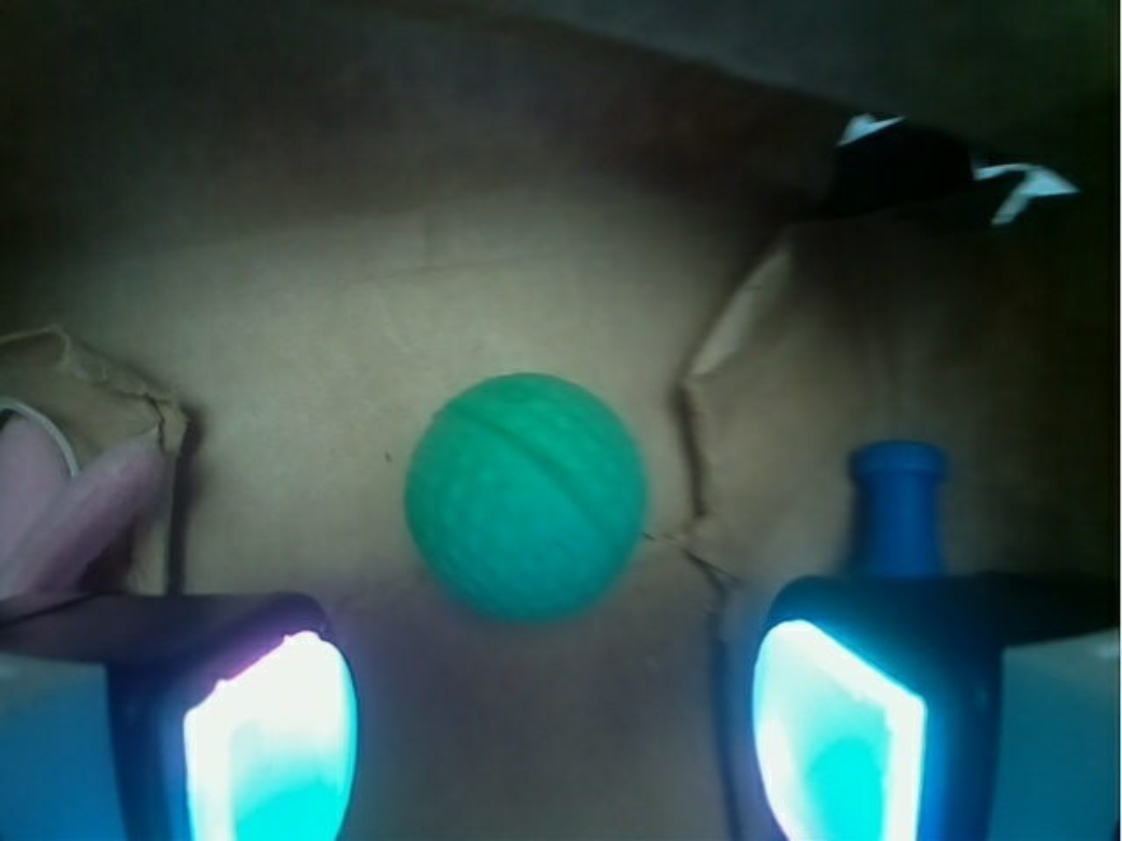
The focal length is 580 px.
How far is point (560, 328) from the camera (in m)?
0.126
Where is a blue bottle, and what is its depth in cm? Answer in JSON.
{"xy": [898, 500], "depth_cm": 12.3}
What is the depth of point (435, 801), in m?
0.108
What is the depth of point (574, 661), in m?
0.117
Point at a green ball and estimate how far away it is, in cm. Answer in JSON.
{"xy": [523, 496], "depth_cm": 8.8}
